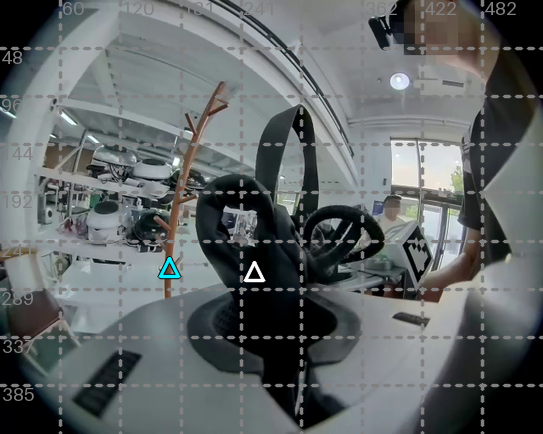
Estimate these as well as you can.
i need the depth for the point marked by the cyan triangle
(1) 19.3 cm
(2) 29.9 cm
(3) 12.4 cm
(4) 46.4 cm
(4)
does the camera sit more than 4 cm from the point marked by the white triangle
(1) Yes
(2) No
(1)
